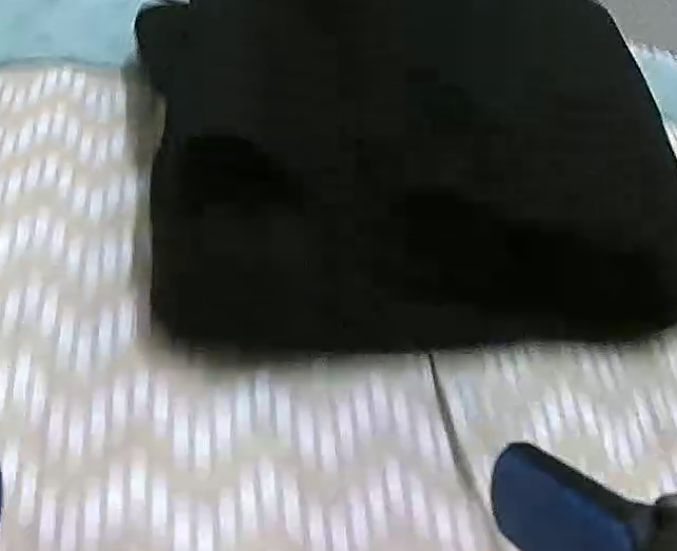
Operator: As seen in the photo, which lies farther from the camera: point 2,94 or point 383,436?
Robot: point 2,94
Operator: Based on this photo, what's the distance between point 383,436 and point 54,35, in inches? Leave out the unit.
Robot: 10.0
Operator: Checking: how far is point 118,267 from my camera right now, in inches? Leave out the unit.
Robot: 10.7
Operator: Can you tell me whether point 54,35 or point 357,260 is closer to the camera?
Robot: point 357,260
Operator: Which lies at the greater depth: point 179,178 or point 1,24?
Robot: point 1,24
